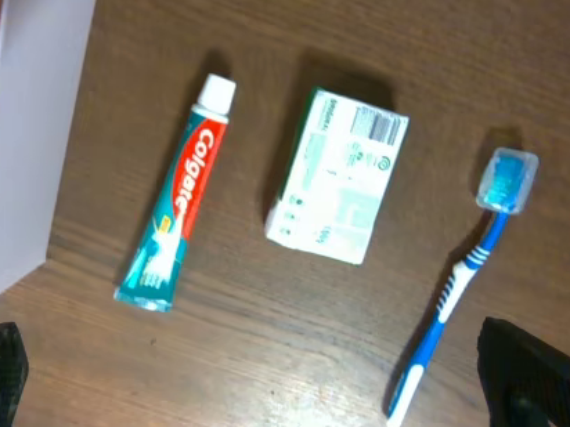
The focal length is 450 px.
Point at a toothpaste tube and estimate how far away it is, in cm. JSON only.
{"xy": [144, 290], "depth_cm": 26.7}
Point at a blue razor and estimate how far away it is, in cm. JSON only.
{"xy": [508, 178], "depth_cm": 25.4}
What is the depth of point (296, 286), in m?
0.278
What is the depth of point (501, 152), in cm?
25.7
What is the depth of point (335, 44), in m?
0.259
